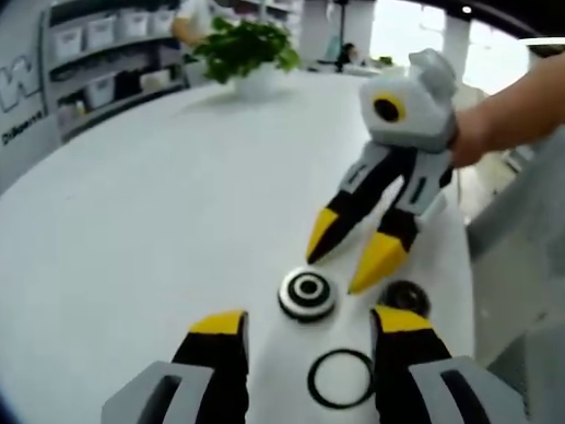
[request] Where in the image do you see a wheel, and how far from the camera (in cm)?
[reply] column 307, row 294, 15.5cm
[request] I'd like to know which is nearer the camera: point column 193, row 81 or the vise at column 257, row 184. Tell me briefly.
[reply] I don't see any vise in this image.
